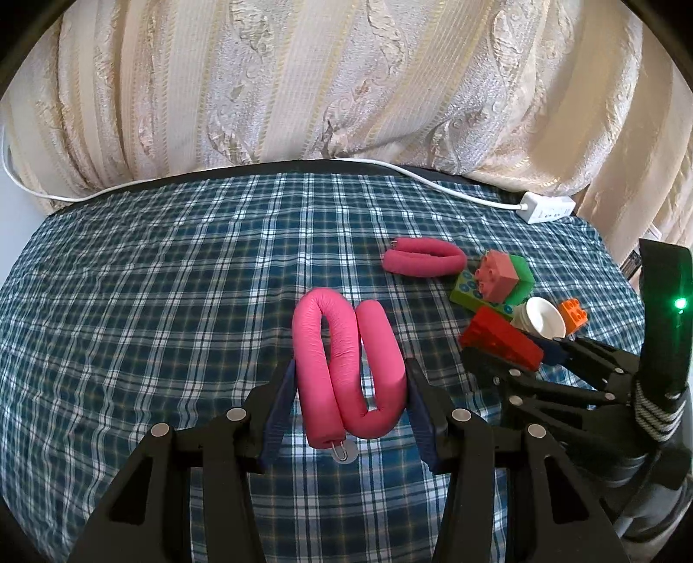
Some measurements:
Camera distance of point (333, 444)?
9.6cm, roughly.

In this picture, how far from the camera is point (345, 279)?
Estimated at 22.3cm.

Compute the depth of point (466, 153) in camera coordinates.
Estimated at 31.8cm.

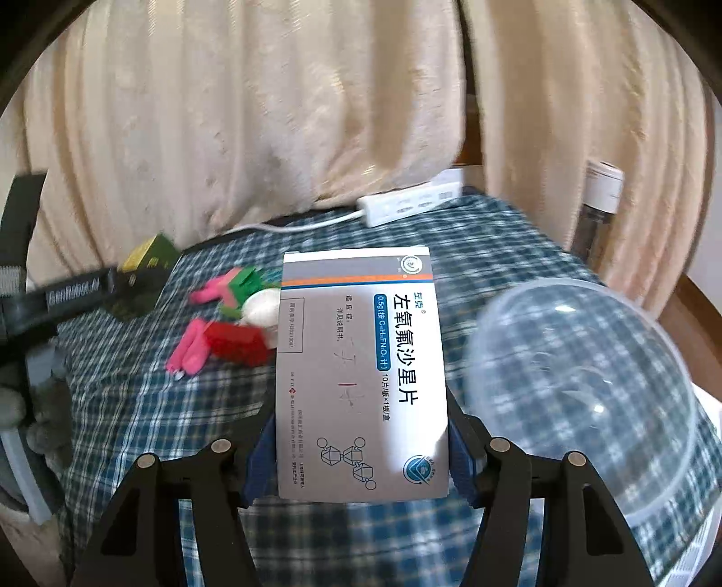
Camera distance of point (509, 178)?
47.3cm, roughly.

In this picture, how far from the camera is point (314, 349)?
Estimated at 10.1cm.

Compute the depth of point (468, 449) in camera coordinates.
Estimated at 7.4cm.

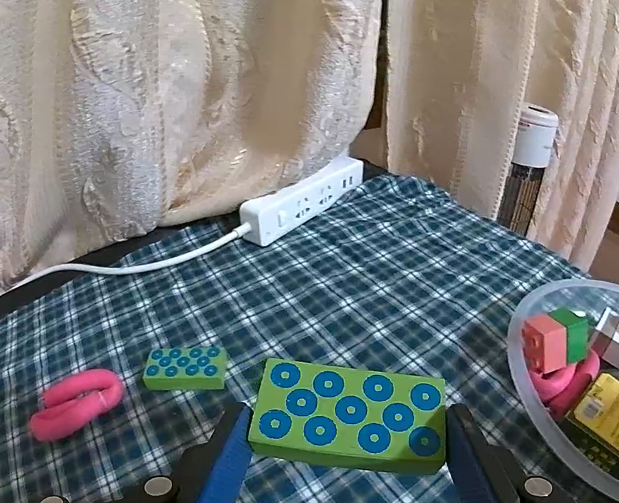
Camera distance of point (436, 455)?
9.7cm, roughly.

In this picture, how far from the camera is point (390, 61)?
Estimated at 49.5cm.

Compute the depth of point (546, 261) in camera coordinates.
Estimated at 36.8cm.

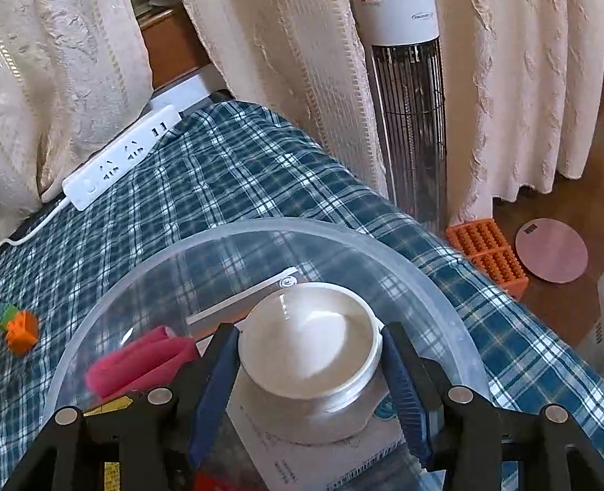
Camera distance of point (224, 419)?
12.0cm, roughly.

In this picture, how far from the camera is point (505, 2)?
Estimated at 51.2cm.

Compute the depth of point (167, 193) in camera coordinates.
Estimated at 31.4cm.

